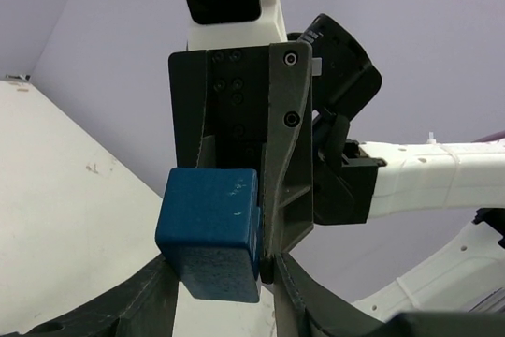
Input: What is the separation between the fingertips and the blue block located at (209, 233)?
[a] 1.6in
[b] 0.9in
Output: [a] 1.6in
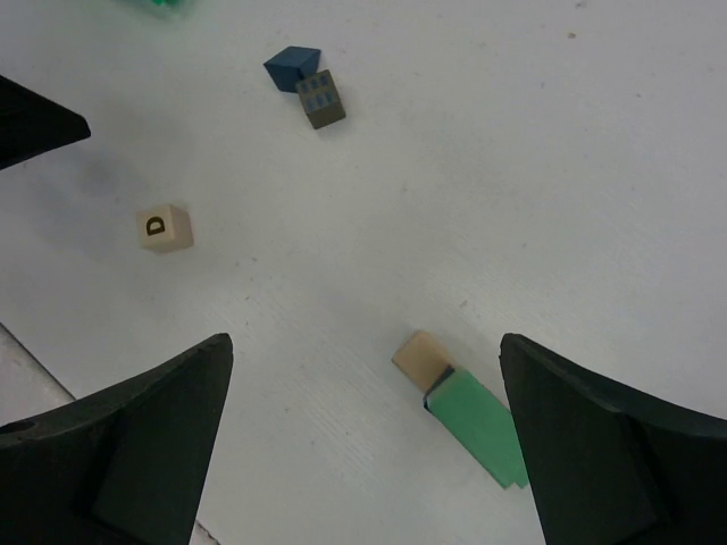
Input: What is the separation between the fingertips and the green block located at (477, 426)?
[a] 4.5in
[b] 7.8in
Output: [a] 4.5in
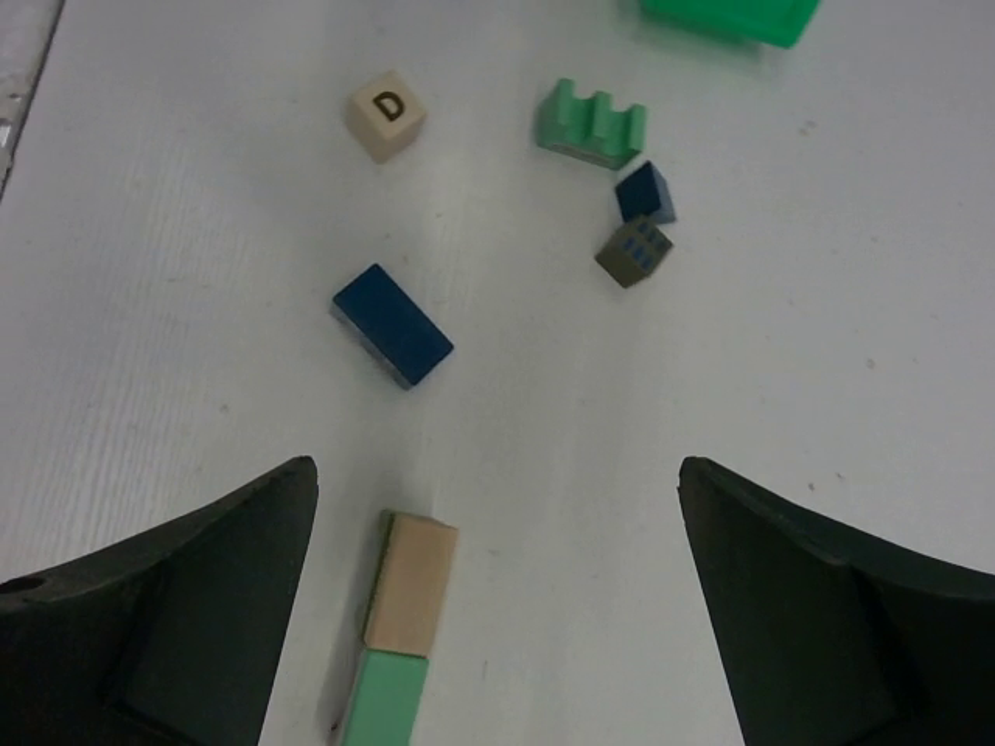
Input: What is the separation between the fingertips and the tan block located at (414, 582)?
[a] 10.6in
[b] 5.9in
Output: [b] 5.9in
